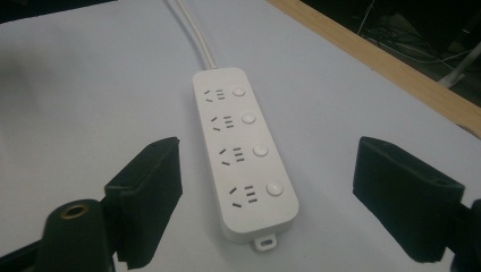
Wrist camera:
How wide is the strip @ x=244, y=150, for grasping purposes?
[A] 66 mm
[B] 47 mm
[A]
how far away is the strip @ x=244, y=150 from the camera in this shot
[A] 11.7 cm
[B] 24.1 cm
[B]
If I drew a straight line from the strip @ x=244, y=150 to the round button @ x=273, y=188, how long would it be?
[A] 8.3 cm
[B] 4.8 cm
[B]
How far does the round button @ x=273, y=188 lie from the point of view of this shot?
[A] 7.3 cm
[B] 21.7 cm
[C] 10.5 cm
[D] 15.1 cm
[B]
